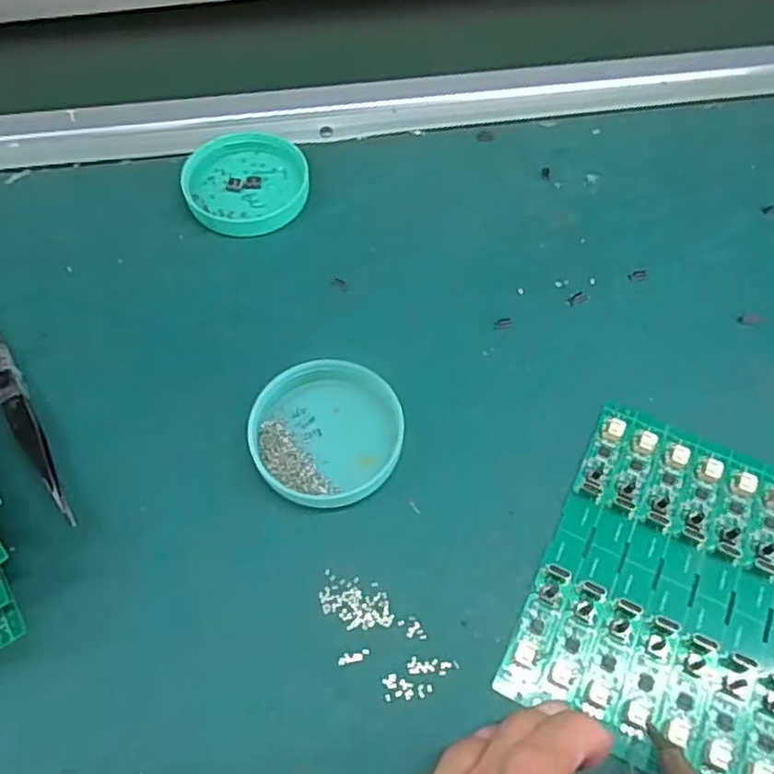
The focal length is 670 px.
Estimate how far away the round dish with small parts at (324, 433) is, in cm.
28.8
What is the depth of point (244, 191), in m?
0.362
